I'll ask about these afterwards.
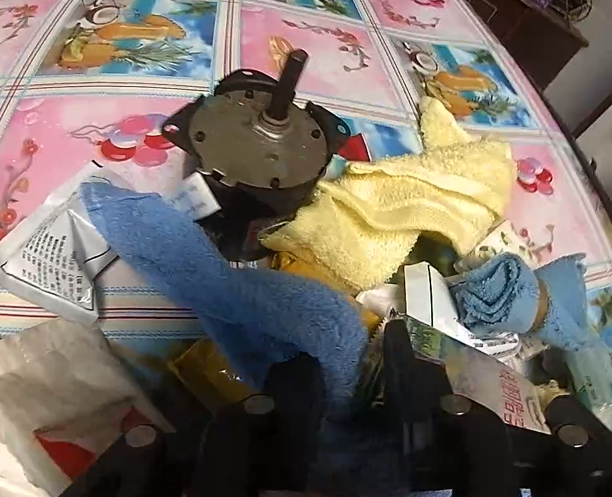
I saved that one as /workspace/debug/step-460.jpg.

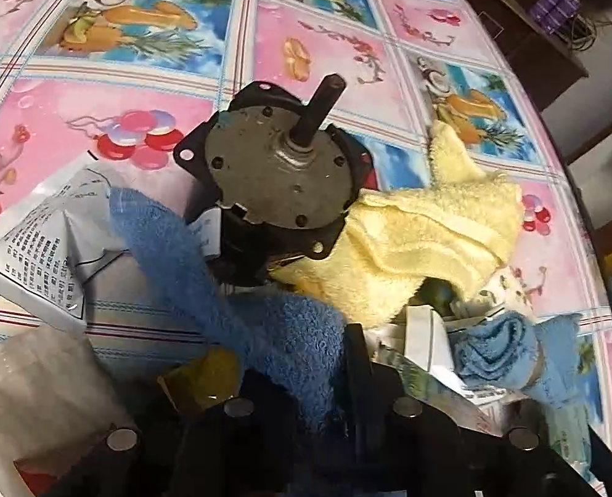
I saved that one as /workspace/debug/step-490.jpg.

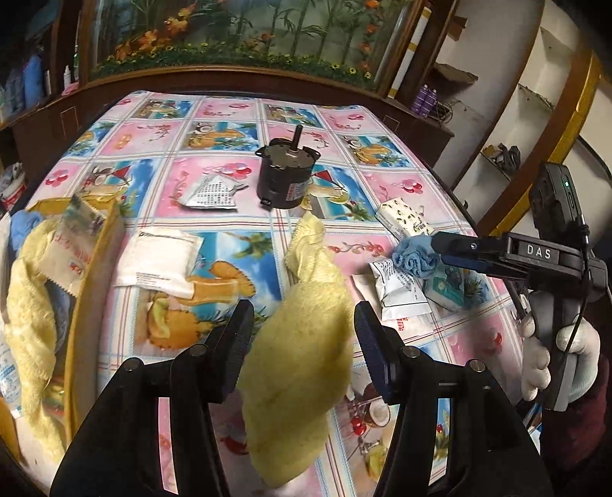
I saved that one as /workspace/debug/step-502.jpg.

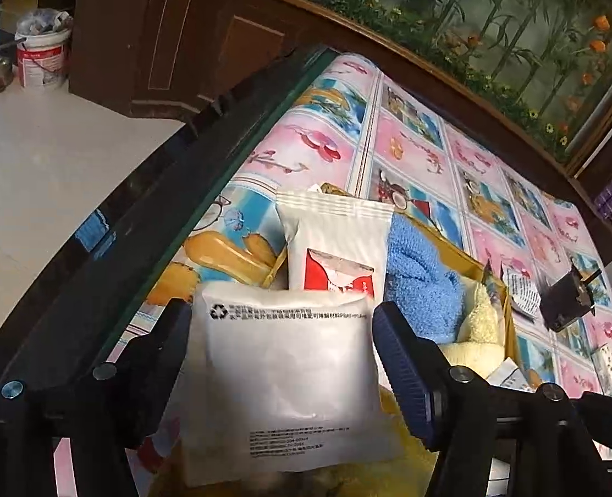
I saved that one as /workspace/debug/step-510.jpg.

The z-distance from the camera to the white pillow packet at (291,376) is 10.9 cm.
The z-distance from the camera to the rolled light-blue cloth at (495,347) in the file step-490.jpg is 14.4 cm.
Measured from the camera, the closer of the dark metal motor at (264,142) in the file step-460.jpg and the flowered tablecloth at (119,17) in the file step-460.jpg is the dark metal motor.
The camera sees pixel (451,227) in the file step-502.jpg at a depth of 33.0 cm.
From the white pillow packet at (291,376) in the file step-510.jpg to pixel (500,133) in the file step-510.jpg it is 146.3 cm.
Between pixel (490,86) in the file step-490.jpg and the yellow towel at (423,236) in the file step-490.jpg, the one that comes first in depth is the yellow towel at (423,236) in the file step-490.jpg.
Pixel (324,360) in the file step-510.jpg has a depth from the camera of 11.3 cm.
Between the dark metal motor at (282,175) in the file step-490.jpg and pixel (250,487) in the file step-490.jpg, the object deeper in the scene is the dark metal motor at (282,175) in the file step-490.jpg.
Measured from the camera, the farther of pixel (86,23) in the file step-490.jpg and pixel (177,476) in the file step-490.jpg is pixel (86,23) in the file step-490.jpg.
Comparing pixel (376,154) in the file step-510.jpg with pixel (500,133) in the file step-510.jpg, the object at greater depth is pixel (500,133) in the file step-510.jpg.
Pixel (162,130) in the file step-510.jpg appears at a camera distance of 136.4 cm.
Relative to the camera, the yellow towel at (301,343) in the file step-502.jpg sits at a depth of 11.8 cm.
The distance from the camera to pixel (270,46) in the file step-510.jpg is 116.4 cm.
